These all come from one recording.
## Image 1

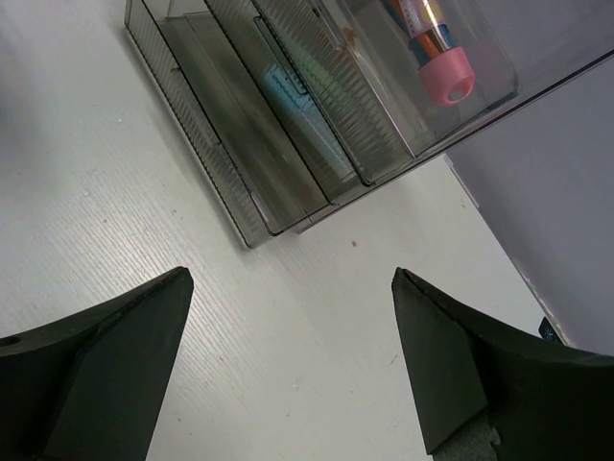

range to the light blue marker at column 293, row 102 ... 12.3 inches.
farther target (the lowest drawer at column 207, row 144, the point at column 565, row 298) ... The point at column 565, row 298.
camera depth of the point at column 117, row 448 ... 3.7 inches.
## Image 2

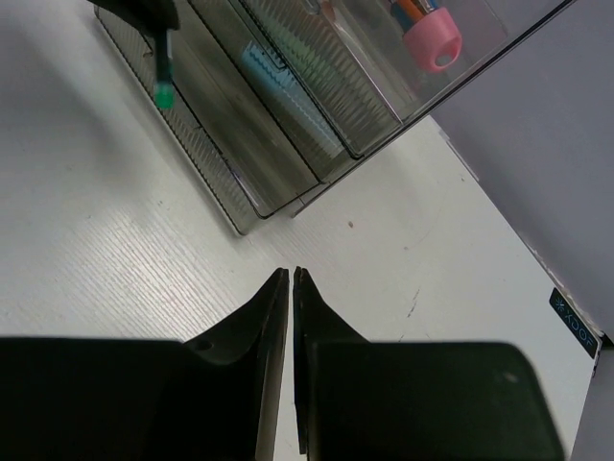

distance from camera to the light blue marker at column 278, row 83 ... 11.4 inches.
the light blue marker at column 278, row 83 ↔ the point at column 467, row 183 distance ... 12.9 inches.
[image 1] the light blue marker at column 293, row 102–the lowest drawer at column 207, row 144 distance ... 3.1 inches.
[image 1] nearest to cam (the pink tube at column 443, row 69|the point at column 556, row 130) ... The pink tube at column 443, row 69.
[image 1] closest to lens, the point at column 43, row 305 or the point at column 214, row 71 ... The point at column 43, row 305.
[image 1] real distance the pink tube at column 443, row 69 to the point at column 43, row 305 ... 14.2 inches.
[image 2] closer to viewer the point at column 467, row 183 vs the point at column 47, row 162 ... The point at column 47, row 162.
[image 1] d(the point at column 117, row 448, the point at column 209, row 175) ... 10.6 inches.
